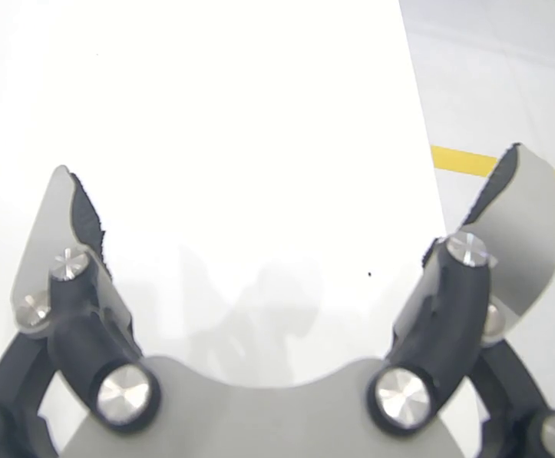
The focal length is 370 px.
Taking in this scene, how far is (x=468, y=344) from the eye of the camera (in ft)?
0.245

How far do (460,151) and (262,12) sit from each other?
3.799ft

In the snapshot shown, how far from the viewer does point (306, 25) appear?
1.015ft

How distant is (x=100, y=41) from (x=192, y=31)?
7.3 centimetres

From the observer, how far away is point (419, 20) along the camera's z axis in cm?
151.2

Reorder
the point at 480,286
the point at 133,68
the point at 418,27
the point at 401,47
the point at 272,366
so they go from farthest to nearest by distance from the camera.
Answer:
the point at 418,27 > the point at 401,47 > the point at 133,68 > the point at 272,366 > the point at 480,286

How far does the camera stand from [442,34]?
1.499m

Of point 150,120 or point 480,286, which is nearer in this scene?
point 480,286

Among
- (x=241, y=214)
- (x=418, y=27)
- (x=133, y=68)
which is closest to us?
(x=241, y=214)

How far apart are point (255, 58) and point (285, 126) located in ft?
0.237

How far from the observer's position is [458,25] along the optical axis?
1.546 metres

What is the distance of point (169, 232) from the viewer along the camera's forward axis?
0.707 feet

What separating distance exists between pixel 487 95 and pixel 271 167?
4.933 ft

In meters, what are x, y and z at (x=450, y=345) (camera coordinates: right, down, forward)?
(0.032, 0.021, 0.074)

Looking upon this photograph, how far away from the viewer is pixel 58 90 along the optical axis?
0.235 m

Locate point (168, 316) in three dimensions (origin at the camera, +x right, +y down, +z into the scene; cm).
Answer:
(-5.5, 4.4, 20.0)

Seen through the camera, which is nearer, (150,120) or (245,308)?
(245,308)

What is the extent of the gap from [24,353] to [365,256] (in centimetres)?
18.6

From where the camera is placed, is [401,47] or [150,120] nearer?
[150,120]

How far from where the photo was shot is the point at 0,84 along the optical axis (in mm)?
228

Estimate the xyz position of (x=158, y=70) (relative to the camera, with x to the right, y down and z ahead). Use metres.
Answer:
(-0.089, -0.117, 0.258)

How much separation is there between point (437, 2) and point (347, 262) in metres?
1.897

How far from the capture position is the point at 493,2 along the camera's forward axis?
5.480 feet
